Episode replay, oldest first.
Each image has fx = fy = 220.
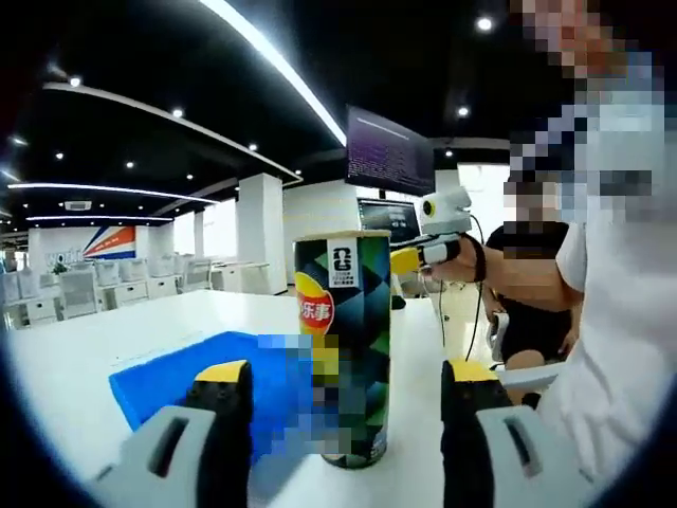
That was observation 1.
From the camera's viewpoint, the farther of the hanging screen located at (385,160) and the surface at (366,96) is the surface at (366,96).
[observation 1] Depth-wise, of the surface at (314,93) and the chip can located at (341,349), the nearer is the chip can located at (341,349).
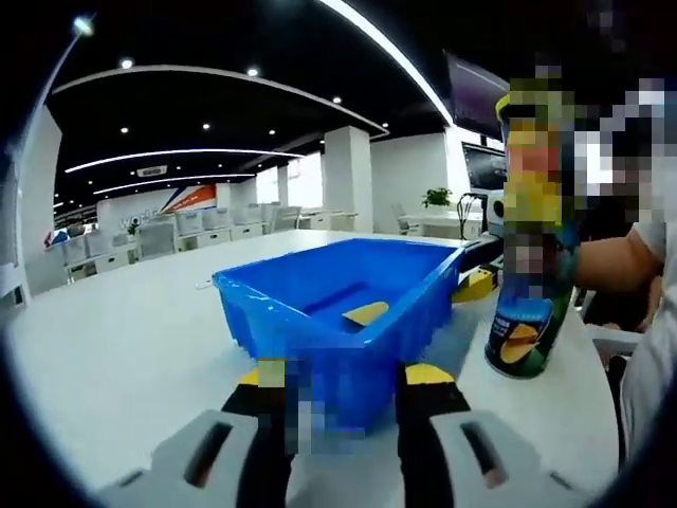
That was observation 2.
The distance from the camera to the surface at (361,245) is 0.325 metres.
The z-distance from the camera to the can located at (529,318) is 0.108 metres.
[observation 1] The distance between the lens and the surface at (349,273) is 0.123 metres.
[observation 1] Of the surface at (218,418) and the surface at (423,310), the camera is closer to the surface at (218,418).
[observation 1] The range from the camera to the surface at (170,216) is 5.257 metres.
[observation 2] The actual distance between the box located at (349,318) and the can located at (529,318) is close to 0.162 metres.
